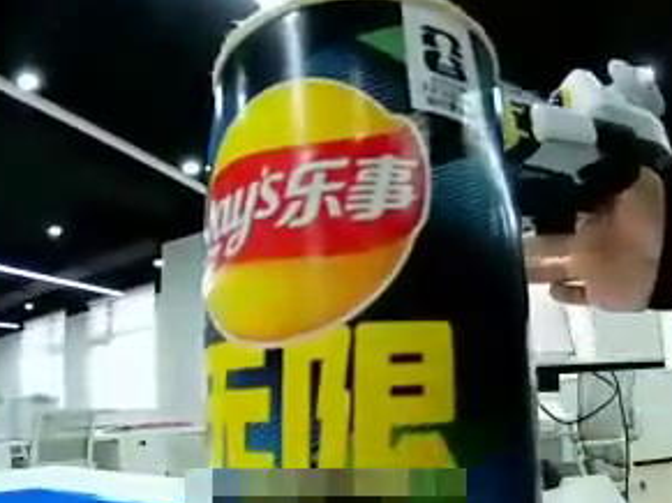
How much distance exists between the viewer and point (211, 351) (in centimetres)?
7.5

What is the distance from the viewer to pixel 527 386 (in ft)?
0.236

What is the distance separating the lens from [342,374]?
0.063 m

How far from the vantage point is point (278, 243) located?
70 millimetres

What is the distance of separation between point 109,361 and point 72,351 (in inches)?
29.70

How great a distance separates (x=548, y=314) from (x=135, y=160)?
3.526 m

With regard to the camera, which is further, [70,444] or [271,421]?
[70,444]

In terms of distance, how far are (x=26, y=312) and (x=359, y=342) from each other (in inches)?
280.65

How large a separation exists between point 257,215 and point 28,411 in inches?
110.48

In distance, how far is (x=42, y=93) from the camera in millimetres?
2545

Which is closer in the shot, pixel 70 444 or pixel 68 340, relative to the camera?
pixel 70 444

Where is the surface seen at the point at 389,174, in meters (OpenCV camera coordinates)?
(0.008, -0.012, 0.071)

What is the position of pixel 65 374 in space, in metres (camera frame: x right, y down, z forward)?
(-3.545, 1.393, 5.490)

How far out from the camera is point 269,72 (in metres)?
0.081

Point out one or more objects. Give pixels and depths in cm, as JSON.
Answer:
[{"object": "upright chip container", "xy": [363, 418], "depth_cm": 6.1}]

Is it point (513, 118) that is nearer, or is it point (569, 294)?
point (513, 118)

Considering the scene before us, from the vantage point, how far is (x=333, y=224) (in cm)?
6.9

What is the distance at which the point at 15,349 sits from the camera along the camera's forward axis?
19.287 ft
